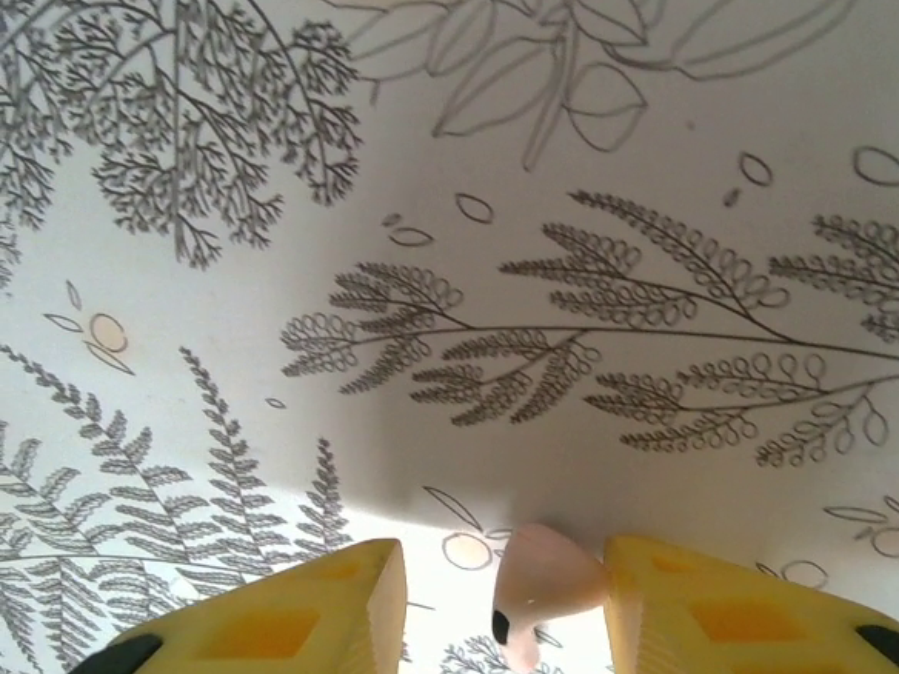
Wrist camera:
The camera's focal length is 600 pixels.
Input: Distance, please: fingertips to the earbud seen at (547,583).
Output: 0.7 centimeters
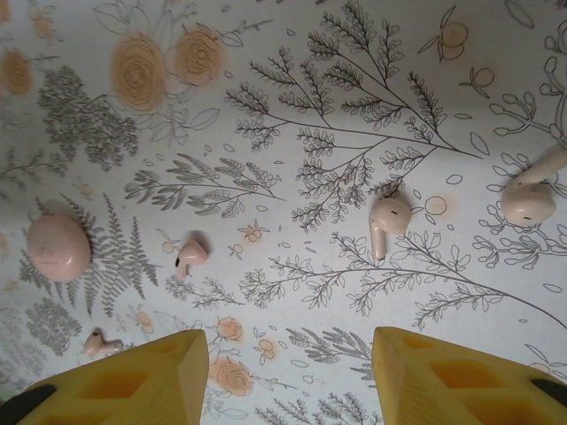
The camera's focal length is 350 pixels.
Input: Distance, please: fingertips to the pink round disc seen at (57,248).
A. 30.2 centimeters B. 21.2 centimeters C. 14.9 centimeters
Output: B
